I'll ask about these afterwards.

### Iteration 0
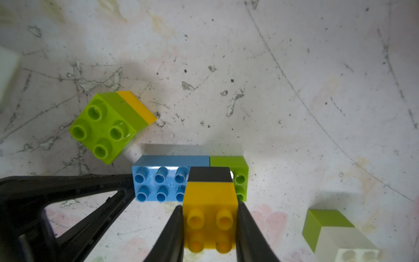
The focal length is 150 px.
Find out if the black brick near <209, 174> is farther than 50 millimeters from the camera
yes
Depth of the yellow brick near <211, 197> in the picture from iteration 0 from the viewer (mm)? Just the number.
86
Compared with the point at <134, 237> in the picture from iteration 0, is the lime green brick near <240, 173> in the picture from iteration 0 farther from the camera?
no

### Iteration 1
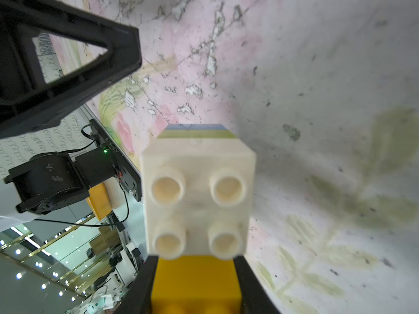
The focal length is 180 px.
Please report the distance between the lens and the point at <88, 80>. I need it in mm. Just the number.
82
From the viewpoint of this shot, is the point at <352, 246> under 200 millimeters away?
yes
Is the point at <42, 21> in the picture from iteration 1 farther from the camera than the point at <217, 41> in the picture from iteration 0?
no
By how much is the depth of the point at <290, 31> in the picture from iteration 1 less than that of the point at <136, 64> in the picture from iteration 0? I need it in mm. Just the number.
44
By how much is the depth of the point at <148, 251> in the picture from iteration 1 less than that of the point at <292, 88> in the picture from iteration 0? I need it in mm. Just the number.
56
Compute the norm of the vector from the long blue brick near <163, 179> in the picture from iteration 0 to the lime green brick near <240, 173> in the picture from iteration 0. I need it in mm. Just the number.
63
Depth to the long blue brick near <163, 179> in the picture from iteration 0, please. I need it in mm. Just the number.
121
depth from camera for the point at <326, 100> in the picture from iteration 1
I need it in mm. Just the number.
77
